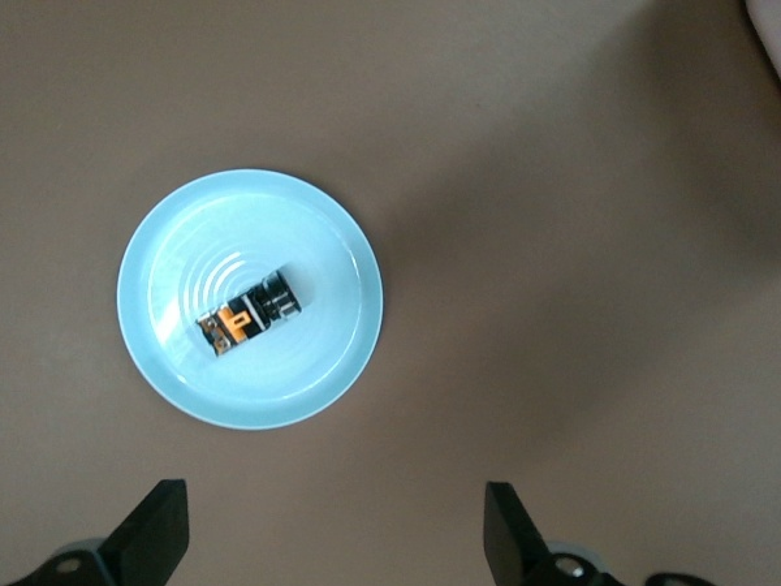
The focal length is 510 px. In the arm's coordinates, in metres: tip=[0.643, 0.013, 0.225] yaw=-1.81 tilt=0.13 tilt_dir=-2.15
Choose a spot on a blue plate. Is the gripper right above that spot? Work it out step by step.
Blue plate: at (327, 379)
Where the gripper would land: (320, 363)
Gap right in the picture: about 0.005 m
Gap up in the picture: about -0.011 m
Picture right, in the arm's axes = (cos(yaw), sin(yaw)) = (cos(-1.81), sin(-1.81)) = (-0.237, -0.972)
Picture up, in the arm's axes = (-sin(yaw), cos(yaw)) = (0.972, -0.237)
Move = gap right * picture right + gap up * picture up = 0.005 * (-0.237, -0.972) + (-0.011) * (0.972, -0.237) = (-0.012, -0.002) m
Target = tip + move = (0.643, 0.013) + (-0.012, -0.002) = (0.631, 0.011) m
Distance to move = sqrt((-0.012)^2 + (-0.002)^2) = 0.012 m
Lined up (within 0.02 m)? 0.012 < 0.02, so yes
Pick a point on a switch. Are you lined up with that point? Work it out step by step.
Switch: at (249, 315)
Where the gripper would land: (320, 363)
Gap right in the picture: about -0.047 m
Gap up in the picture: about 0.042 m
Picture right, in the arm's axes = (cos(yaw), sin(yaw)) = (cos(-1.81), sin(-1.81)) = (-0.237, -0.972)
Picture up, in the arm's axes = (-sin(yaw), cos(yaw)) = (0.972, -0.237)
Move = gap right * picture right + gap up * picture up = -0.047 * (-0.237, -0.972) + 0.042 * (0.972, -0.237) = (0.052, 0.036) m
Target = tip + move = (0.643, 0.013) + (0.052, 0.036) = (0.695, 0.049) m
Distance to move = sqrt(0.052^2 + 0.036^2) = 0.063 m
Lined up (within 0.02 m)? 0.063 >= 0.02, so no
